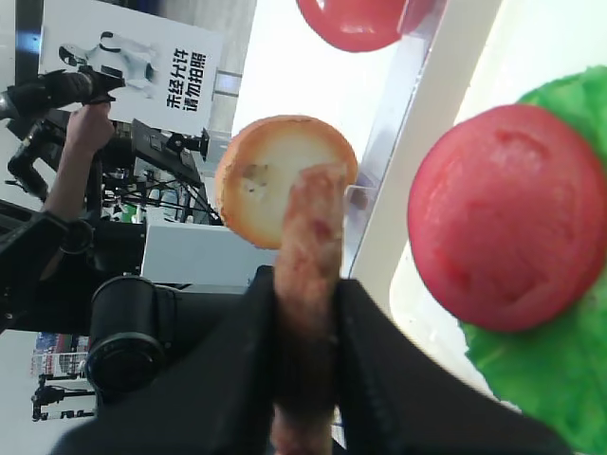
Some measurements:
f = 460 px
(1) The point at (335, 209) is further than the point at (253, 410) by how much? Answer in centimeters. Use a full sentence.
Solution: With the point at (253, 410) set to zero depth, the point at (335, 209) sits at 4 centimetres.
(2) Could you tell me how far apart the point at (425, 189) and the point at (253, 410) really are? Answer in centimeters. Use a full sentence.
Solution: Measured point to point, the point at (425, 189) and the point at (253, 410) are 14 centimetres apart.
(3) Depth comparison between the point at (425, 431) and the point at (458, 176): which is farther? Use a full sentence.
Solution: Checking the point at (425, 431) against the point at (458, 176), the farther from the camera turns out to be the point at (458, 176).
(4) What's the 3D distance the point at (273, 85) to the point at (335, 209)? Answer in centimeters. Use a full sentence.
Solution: Between the point at (273, 85) and the point at (335, 209), the distance is 46 centimetres.
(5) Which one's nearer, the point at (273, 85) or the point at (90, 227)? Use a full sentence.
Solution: For the point at (273, 85) versus the point at (90, 227), closer to the camera is the point at (273, 85).
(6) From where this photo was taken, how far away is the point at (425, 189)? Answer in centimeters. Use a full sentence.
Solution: The z-distance from the camera to the point at (425, 189) is 20 centimetres.
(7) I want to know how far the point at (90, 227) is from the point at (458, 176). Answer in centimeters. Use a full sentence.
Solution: In the real scene, the point at (90, 227) and the point at (458, 176) are separated by 86 centimetres, point to point.
